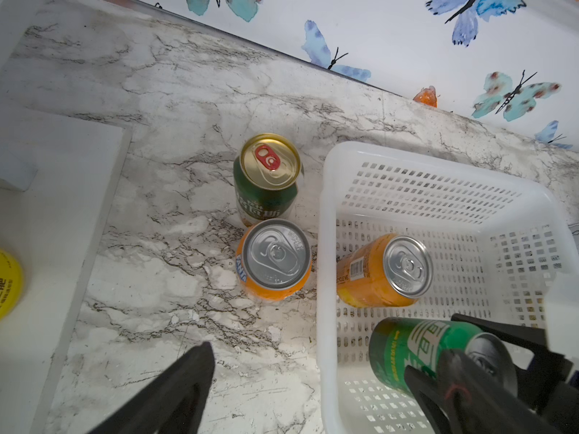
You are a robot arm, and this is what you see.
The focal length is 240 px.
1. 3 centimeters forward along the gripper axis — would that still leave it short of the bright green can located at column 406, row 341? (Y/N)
Y
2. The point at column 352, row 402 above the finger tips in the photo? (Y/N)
N.
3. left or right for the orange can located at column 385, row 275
Measured against the claw, the orange can located at column 385, row 275 lies right.
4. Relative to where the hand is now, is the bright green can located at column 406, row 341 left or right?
The bright green can located at column 406, row 341 is positioned to the gripper's right.
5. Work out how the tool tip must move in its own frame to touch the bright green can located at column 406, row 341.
Using the gripper's own axes, the move from the fingertips to the bright green can located at column 406, row 341 is 6.3 centimeters to the right, 7.2 centimeters down and 6.5 centimeters forward.
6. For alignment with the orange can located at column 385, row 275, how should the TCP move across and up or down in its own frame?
To center the orange can located at column 385, row 275 on the tool axis, the gripper moves 5.2 centimeters to the right and 4.5 centimeters down.
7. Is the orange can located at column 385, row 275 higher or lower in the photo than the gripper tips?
The orange can located at column 385, row 275 is higher in the photo.
